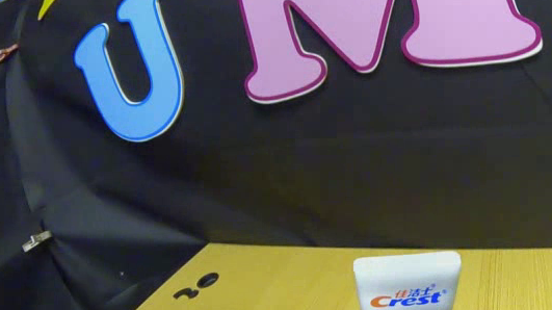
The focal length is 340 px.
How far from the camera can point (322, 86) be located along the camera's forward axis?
407 millimetres

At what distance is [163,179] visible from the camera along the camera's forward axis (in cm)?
69.5

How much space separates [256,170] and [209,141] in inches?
3.86

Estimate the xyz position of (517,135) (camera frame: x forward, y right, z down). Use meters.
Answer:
(0.311, 0.268, -0.038)

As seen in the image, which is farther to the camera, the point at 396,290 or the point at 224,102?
the point at 224,102

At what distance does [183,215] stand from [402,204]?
0.514 m

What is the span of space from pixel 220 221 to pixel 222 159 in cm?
20.2

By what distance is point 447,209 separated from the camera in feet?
1.382

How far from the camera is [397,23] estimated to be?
0.324m

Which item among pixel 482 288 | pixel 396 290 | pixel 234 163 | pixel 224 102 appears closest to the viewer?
pixel 396 290

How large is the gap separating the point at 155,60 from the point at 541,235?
0.680 m

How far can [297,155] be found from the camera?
19.33 inches

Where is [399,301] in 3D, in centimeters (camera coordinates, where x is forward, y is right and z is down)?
(11.7, 4.8, 6.8)

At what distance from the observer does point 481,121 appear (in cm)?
32.8

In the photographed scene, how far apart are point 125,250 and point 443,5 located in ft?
3.138

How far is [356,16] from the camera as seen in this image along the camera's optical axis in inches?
13.40

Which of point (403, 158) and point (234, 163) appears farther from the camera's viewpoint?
point (234, 163)

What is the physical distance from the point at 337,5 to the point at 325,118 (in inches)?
6.47

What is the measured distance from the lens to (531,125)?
29.6 centimetres

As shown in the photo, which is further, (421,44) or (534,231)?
(534,231)

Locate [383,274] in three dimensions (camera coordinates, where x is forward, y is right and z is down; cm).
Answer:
(12.9, 4.4, 5.8)

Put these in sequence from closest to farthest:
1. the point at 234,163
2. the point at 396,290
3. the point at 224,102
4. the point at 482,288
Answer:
the point at 396,290
the point at 482,288
the point at 224,102
the point at 234,163

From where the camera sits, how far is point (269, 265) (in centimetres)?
64.8
